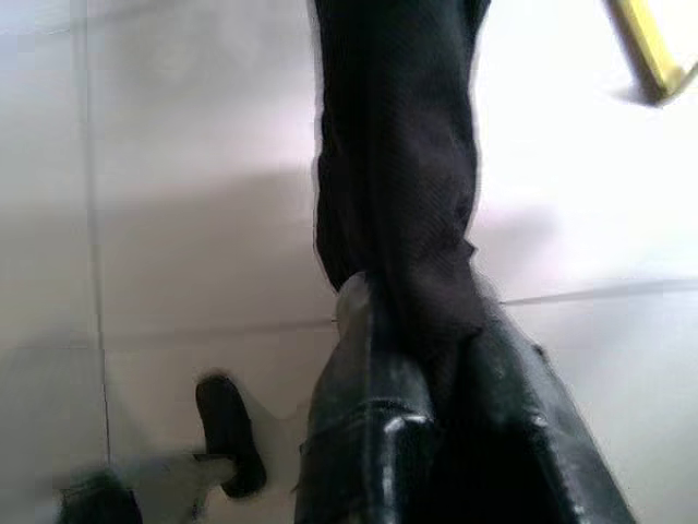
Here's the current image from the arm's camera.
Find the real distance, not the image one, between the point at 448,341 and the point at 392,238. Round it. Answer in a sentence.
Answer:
I get 2 centimeters.
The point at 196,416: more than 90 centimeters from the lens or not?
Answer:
No
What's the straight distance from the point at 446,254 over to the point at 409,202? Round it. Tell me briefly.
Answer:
About 1 centimeter.
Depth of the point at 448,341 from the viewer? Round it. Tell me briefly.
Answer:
Maybe 6 centimeters.
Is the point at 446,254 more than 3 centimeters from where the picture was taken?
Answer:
Yes
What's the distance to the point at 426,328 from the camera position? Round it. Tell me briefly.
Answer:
6 centimeters or so.
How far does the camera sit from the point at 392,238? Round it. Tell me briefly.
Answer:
Looks like 7 centimeters.
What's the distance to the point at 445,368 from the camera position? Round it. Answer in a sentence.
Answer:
It's 6 centimeters away.
